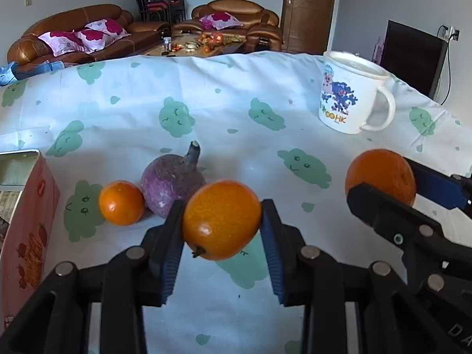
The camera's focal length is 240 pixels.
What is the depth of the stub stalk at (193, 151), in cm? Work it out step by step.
Real size ≈ 1.9 cm
Edges: (189, 166), (196, 141)
Apparent size = √((196 - 189)² + (166 - 141)²) = 26 px
Depth = focal length × real size / apparent size = 240 × 1.9 / 26 = 17.5 cm
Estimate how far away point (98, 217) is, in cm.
17.7
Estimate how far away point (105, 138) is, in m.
0.265
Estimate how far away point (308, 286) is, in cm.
6.5
